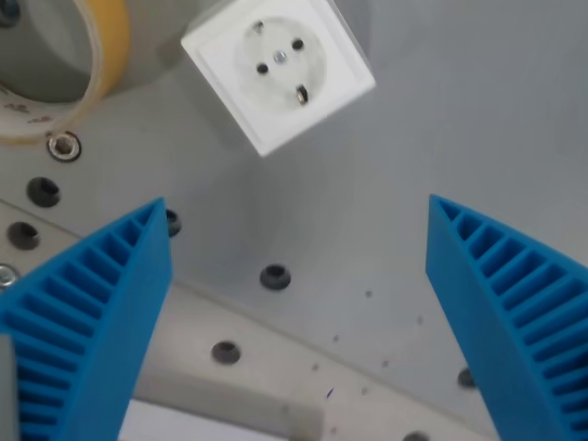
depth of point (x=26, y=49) 32.5 cm
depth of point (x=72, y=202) 36.0 cm
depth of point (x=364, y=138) 34.4 cm
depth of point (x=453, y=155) 34.7 cm
